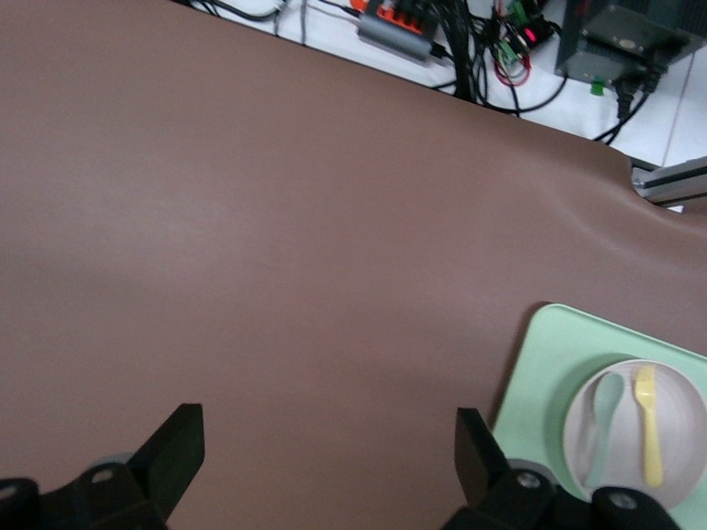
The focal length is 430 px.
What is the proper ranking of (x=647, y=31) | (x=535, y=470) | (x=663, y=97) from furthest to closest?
(x=663, y=97) → (x=647, y=31) → (x=535, y=470)

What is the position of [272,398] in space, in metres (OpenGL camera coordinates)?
(-0.102, -0.155, -0.516)

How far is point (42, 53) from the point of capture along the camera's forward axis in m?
0.496

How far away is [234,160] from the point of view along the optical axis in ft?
1.693

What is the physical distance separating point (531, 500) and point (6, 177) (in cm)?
61.5

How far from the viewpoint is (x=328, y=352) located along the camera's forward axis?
524 millimetres

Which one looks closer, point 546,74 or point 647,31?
point 647,31

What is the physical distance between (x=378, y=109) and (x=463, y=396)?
377mm

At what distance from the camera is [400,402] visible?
0.532 meters

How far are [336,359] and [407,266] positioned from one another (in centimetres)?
14.4

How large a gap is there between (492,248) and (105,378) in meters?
0.494

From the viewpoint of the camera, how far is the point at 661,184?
1.733ft

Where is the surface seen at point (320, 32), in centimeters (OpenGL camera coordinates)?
(-4.6, 30.0, -53.9)

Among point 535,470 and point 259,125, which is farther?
point 259,125

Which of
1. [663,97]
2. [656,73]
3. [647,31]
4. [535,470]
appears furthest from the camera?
[663,97]

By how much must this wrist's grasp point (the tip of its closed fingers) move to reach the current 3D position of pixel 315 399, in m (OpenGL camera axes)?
(-0.040, -0.096, -0.357)

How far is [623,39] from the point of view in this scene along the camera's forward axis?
49.7 cm

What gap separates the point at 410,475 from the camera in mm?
532

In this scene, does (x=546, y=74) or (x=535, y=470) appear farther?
(x=546, y=74)

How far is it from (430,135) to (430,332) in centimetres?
24.9

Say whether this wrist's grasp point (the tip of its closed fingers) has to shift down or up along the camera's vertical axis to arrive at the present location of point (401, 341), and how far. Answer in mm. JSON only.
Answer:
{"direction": "down", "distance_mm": 27}

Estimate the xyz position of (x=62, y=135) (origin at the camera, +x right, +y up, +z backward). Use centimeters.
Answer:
(-34.5, 15.8, -49.7)

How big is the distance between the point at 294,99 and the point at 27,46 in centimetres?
31.2

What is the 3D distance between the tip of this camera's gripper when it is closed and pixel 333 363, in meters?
0.364

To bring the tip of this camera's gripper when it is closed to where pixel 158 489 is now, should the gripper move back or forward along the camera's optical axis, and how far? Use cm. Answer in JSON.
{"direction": "back", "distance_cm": 4.7}

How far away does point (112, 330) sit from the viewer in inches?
19.66

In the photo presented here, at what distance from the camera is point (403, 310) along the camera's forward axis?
534mm
